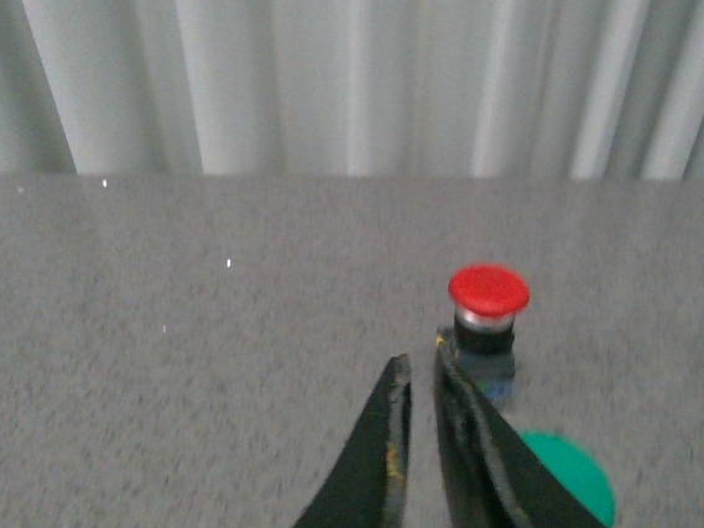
Depth reading at the spot at [107, 334]? I need it in mm. Just the number. 326
For this image, determine the depth of the red button. I need it in mm. Just the number. 229
What's the camera depth reading for the spot at [29, 365]? I need it in mm. Just the number. 301
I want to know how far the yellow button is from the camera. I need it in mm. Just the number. not in the image
